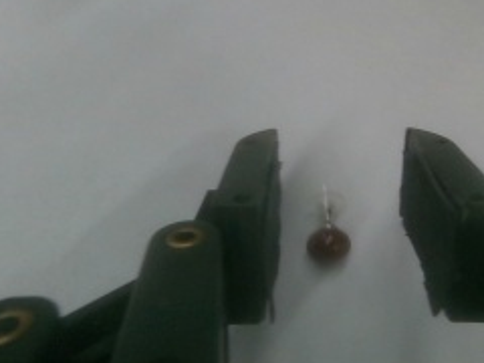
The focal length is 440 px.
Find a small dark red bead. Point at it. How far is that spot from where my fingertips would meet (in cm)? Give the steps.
Where the fingertips would meet: pixel (338, 164), depth ≈ 11.2 cm
Small dark red bead: pixel (329, 245), depth ≈ 11.1 cm
Ahead = object depth - fingertip depth = 11.1 - 11.2 = -0.1 cm
Right of the fingertips ≈ -0.2 cm
Down from the fingertips ≈ 2.1 cm
Distance = √(ahead² + right² + down²) = √((-0.1)² + (-0.2)² + 2.1²) = 2.1 cm
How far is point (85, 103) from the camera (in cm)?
12.8
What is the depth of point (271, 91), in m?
0.140
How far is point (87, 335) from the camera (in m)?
0.062
